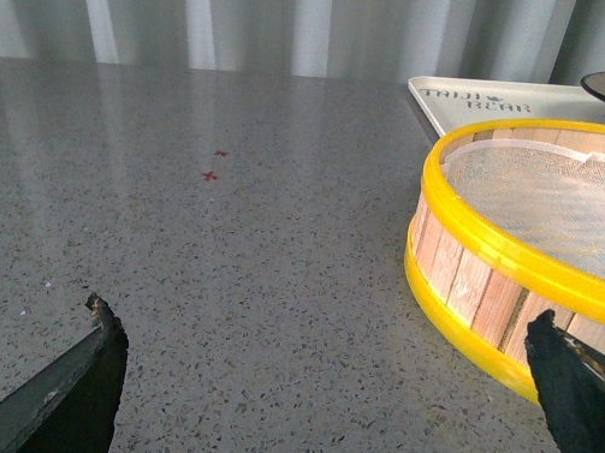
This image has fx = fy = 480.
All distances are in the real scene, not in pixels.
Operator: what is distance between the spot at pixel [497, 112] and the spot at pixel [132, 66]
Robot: roughly 50.1 centimeters
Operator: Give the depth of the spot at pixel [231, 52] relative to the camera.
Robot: Approximately 67.7 centimeters.
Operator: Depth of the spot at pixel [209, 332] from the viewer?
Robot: Looks like 24.2 centimeters.
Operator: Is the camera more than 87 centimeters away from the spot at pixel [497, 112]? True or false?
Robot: False
